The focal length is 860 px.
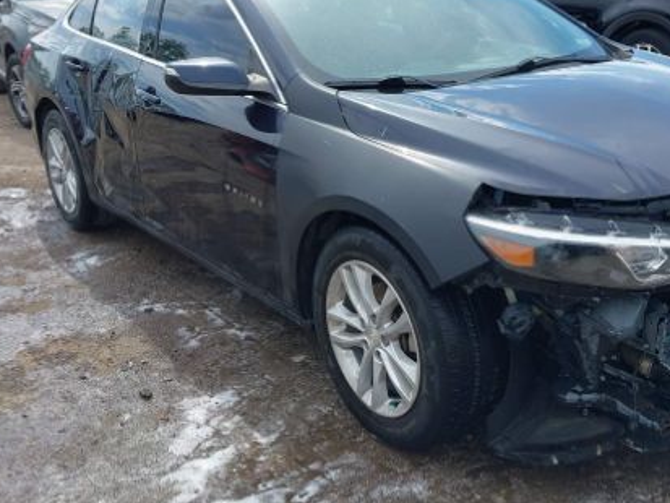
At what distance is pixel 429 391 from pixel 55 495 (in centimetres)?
129

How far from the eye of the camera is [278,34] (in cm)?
332

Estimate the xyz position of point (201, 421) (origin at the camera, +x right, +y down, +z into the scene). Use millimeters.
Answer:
(-499, 638, 3306)

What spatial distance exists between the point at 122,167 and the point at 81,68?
2.35 ft

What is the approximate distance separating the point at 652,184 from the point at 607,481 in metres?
1.01

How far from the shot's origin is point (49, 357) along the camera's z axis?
3926mm

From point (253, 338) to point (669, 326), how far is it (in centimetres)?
205

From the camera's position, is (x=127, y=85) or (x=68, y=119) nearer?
(x=127, y=85)

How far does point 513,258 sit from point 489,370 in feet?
1.41

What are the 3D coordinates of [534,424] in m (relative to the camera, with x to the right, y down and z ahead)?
(0.60, 0.52, 2.57)

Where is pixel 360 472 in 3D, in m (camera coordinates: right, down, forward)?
(0.09, 0.74, 2.90)

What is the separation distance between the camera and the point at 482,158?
2.54 m

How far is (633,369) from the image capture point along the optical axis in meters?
2.44

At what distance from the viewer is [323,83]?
122 inches

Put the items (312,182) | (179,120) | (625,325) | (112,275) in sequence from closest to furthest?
1. (625,325)
2. (312,182)
3. (179,120)
4. (112,275)

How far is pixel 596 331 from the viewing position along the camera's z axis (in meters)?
2.36

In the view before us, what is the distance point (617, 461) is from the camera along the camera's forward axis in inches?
112

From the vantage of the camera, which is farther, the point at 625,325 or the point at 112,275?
the point at 112,275

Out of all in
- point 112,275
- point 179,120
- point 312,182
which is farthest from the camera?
point 112,275

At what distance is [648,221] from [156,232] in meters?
2.66

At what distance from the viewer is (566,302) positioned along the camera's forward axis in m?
2.38

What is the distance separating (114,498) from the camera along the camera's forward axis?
2.88 metres

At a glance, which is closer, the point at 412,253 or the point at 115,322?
the point at 412,253
